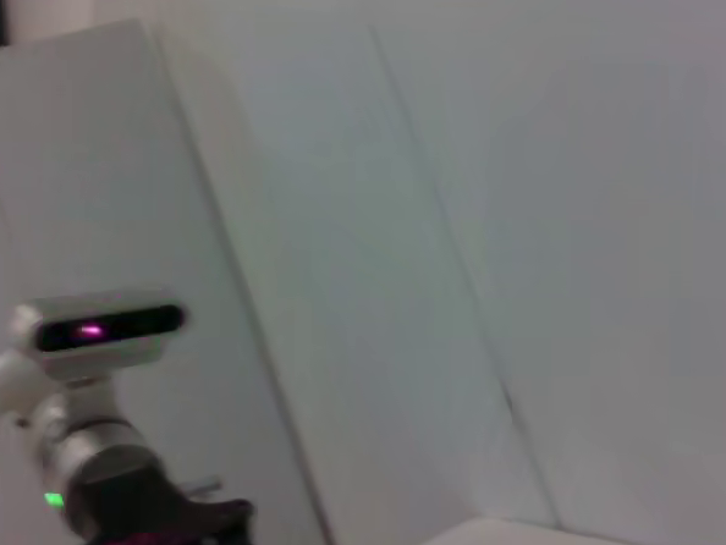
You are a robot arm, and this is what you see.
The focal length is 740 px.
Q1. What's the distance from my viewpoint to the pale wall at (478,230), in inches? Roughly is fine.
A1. 28 in

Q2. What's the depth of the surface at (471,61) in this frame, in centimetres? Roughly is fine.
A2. 64 cm

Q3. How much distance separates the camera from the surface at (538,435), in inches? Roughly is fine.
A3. 28 in

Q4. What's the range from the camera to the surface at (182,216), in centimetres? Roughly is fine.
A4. 146 cm

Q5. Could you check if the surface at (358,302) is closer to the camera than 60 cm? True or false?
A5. false

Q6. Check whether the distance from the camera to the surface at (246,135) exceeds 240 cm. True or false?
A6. false

